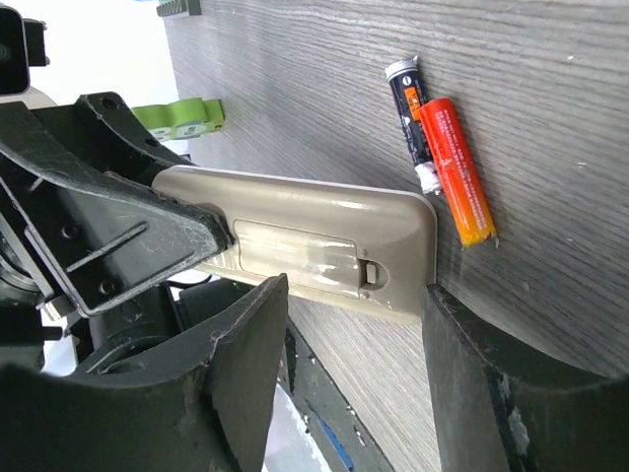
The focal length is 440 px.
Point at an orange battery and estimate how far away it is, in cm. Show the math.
Location: (449, 152)
Edge pixels: (432, 101), (480, 241)
Size in the image = √((480 - 432)² + (241 - 101)²) = 148 px
True size ≈ 4.2 cm
Depth = focal length × true size / size in the image = 440 × 4.2 / 148 = 12.5 cm
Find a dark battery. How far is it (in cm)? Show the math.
Location: (402, 72)
Edge pixels: (401, 61), (425, 193)
Size in the image = √((425 - 401)² + (193 - 61)²) = 134 px
True size ≈ 4.1 cm
Depth = focal length × true size / size in the image = 440 × 4.1 / 134 = 13.5 cm
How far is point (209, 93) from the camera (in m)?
0.391
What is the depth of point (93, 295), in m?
0.197
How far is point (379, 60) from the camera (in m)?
0.156
